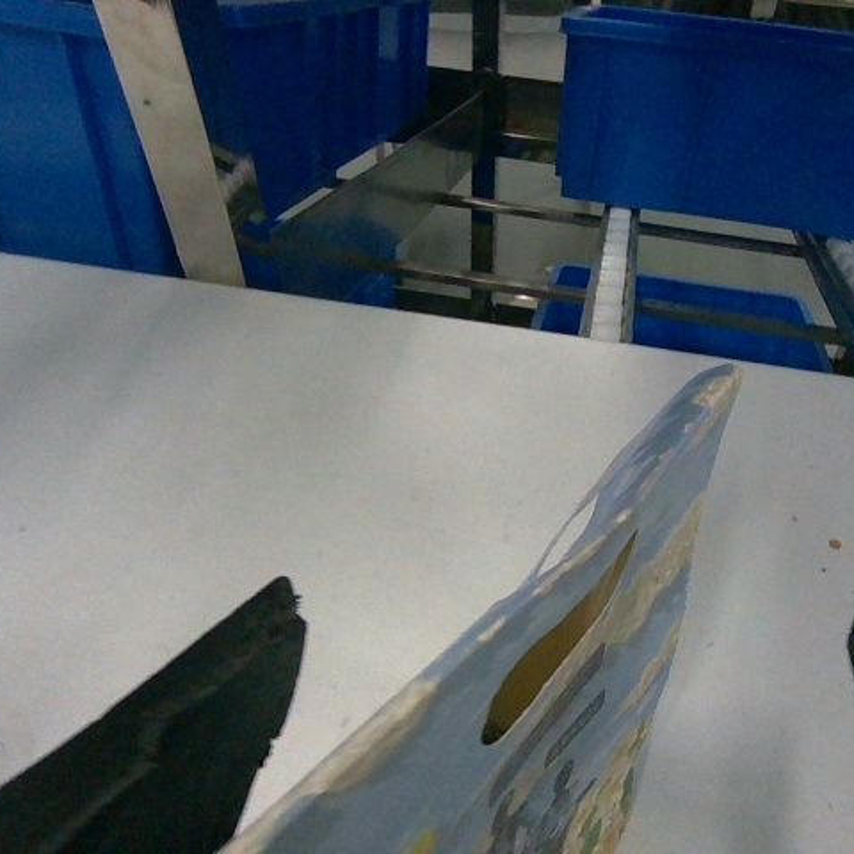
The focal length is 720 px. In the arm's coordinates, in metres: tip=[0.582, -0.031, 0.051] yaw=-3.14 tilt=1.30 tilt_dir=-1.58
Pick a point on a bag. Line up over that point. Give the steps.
Bag: at (589, 712)
Going straight down, the gripper lands at: (560, 696)
Error right in the picture ≈ 0.008 m
Error up in the picture ≈ 0.008 m (as if seen from straight overhead; perspective puts the point's pixel below the landing spot)
Picture right, in the arm's axes = (cos(yaw), sin(yaw)) = (cos(-3.14), sin(-3.14)) = (-1.000, -0.002)
Picture up, in the arm's axes = (-sin(yaw), cos(yaw)) = (0.002, -1.000)
Move = error right × picture right + error up × picture up = 0.008 × (-1.000, -0.002) + 0.008 × (0.002, -1.000) = (-0.008, -0.008) m
Target = tip + move = (0.582, -0.031) + (-0.008, -0.008) = (0.574, -0.039) m
Length of the move = √((-0.008)² + (-0.008)²) = 0.011 m
Lined up before moving (within 0.02 m)? 0.011 < 0.02, so yes
